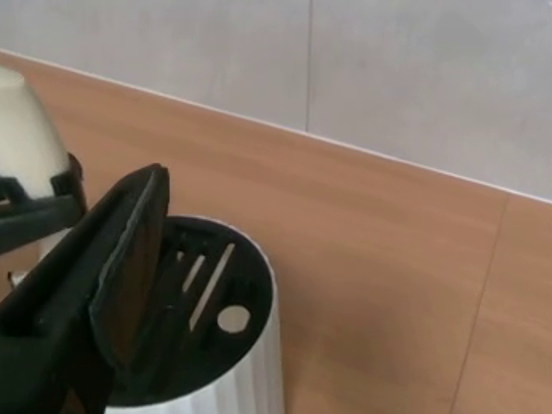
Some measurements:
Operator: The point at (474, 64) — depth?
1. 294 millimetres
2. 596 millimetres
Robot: 2
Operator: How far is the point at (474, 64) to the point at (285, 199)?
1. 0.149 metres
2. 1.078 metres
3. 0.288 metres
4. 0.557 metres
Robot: 3
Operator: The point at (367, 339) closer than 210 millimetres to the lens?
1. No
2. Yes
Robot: 1
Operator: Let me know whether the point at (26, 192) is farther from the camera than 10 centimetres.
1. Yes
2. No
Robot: 1
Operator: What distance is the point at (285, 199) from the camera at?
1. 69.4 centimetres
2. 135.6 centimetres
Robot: 1
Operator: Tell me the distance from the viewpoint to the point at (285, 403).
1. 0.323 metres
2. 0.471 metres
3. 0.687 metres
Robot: 2
